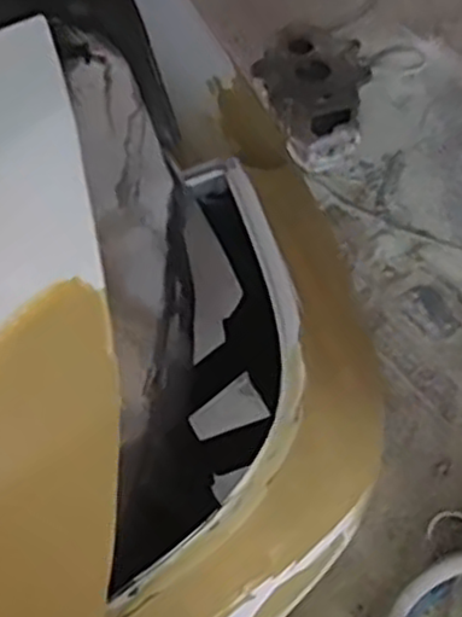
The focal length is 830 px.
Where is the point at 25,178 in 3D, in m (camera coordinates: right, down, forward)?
(-0.091, -0.058, 0.371)

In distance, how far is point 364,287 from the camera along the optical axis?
5.467 feet

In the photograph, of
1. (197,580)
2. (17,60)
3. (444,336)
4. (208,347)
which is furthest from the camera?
(444,336)

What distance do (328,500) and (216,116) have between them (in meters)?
0.476

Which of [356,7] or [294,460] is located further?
[356,7]

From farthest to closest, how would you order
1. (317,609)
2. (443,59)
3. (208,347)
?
(443,59) → (317,609) → (208,347)

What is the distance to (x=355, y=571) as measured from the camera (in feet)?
4.348

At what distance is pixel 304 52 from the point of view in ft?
6.055

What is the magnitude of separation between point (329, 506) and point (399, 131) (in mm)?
1409

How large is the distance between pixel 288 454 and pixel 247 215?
0.205m

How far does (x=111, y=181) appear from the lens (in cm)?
64.1

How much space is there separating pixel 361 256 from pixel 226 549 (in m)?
1.216

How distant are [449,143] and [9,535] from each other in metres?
1.680

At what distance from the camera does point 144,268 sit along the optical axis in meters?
0.688

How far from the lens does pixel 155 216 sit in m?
0.713

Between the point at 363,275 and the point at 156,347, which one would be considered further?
the point at 363,275

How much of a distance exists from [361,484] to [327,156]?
4.039ft

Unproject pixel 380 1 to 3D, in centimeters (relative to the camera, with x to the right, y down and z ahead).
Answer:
(39.0, -79.8, 217.0)

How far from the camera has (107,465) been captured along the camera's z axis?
16.43 inches

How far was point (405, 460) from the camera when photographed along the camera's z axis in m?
1.454

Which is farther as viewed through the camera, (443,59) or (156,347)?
(443,59)

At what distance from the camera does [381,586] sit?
130.7 centimetres

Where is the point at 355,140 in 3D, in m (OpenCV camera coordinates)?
(0.275, -0.371, 1.843)
